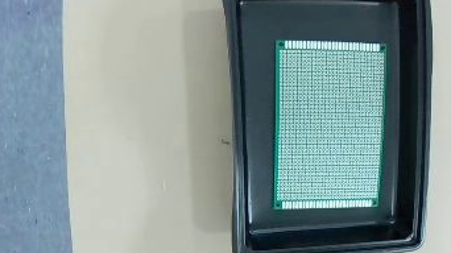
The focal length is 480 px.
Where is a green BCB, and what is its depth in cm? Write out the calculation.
Location: (330, 125)
Edge pixels: (329, 208), (331, 42)
Apparent size = sqrt((331 - 329)**2 + (208 - 42)**2) = 166 px
Real size ~ 11.9 cm
Distance from the camera = focal length * real size / apparent size = 480 * 11.9 / 166 = 34.4 cm
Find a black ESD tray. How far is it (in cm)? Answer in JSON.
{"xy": [240, 121], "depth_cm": 29.1}
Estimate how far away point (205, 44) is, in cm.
31.0
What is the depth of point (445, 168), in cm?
33.6
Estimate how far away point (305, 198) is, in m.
0.338
